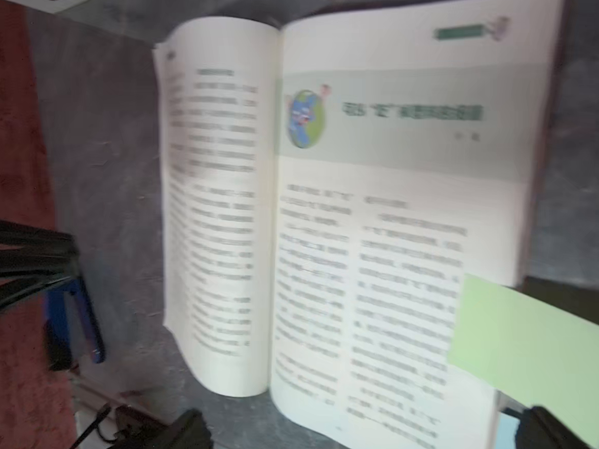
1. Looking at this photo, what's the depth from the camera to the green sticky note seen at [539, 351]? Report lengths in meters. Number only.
0.157
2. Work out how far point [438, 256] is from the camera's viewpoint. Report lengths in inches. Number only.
7.4
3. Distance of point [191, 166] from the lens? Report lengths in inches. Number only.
11.0
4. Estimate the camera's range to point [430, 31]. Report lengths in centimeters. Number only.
18.3
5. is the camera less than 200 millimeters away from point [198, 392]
No
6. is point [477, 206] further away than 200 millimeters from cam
No
